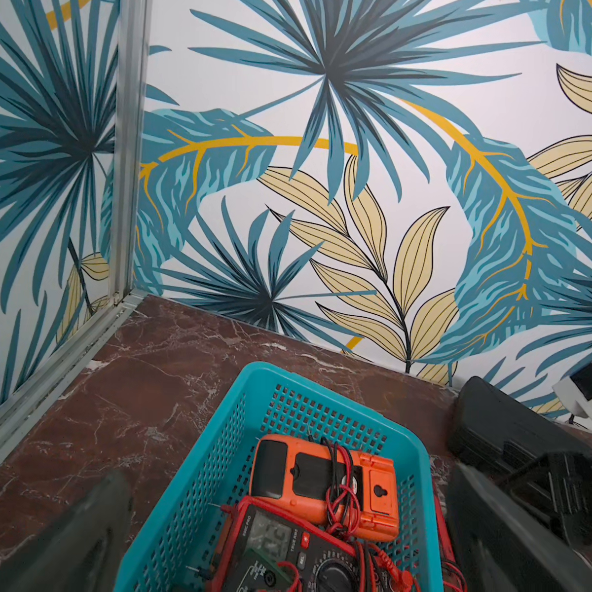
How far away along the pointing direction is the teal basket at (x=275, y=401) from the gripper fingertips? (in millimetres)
Around 296 mm to go.
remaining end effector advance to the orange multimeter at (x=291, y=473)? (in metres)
I'd say 0.182 m.
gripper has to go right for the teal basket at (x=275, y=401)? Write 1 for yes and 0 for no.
0
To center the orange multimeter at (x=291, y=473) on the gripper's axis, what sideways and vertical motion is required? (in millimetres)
You'd move 3 mm right and 245 mm down.
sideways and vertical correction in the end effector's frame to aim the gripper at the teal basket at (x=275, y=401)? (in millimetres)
Shift 20 mm left and 254 mm down.
